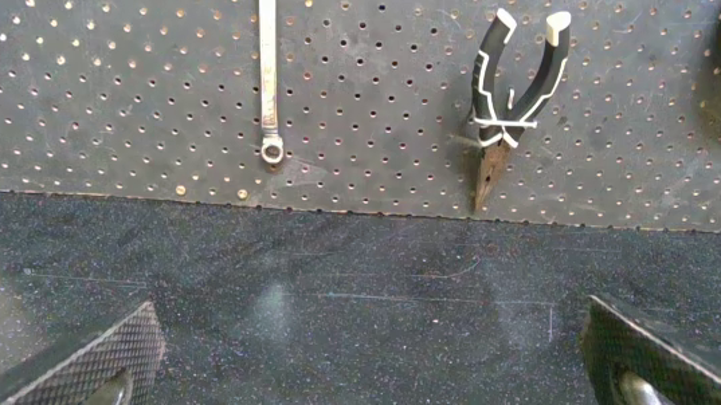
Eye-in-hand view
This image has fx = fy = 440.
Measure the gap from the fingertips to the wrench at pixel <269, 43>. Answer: approx. 25.7cm
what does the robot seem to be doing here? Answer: it looks like the open gripper is facing a tool board, maybe to pick up or put back a tool, though it isn't holding anything yet.
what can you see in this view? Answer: there's a perforated board with a pair of pliers and a wrench on it, a dark speckled surface, and two gripper fingers at the bottom corners.
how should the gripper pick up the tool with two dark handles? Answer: grip it around the handles and lift it clear of its holder on the board before moving it away.
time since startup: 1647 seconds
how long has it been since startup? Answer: it's been 1647 seconds since startup.
